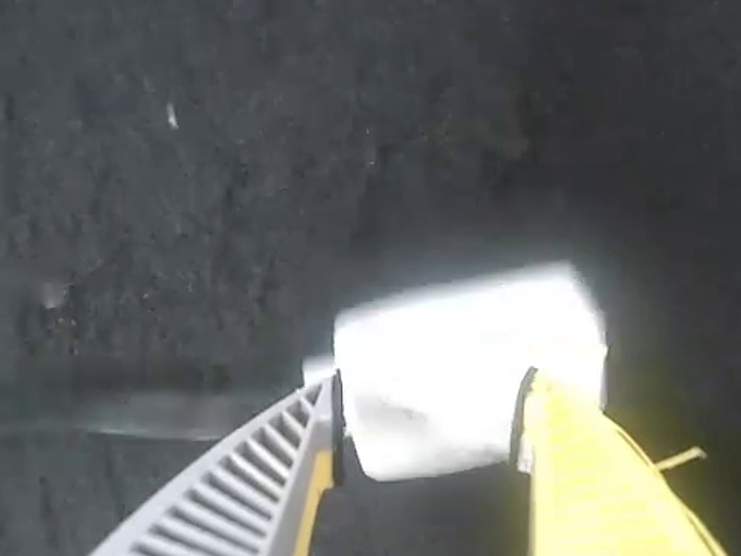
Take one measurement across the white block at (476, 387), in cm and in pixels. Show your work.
True size: about 3.9 cm
Edge pixels: (454, 282), (493, 462)
Size in pixels = sqrt((493 - 454)^2 + (462 - 282)^2) = 184 px
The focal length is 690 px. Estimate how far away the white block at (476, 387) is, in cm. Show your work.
Distance = focal length * true size / size in pixels = 690 * 3.9 / 184 = 14.6 cm
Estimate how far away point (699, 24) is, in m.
0.155
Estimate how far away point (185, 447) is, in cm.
15.0
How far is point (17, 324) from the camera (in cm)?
15.1
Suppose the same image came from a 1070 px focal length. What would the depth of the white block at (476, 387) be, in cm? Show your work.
Distance = focal length * true size / size in pixels = 1070 * 3.9 / 184 = 22.7 cm
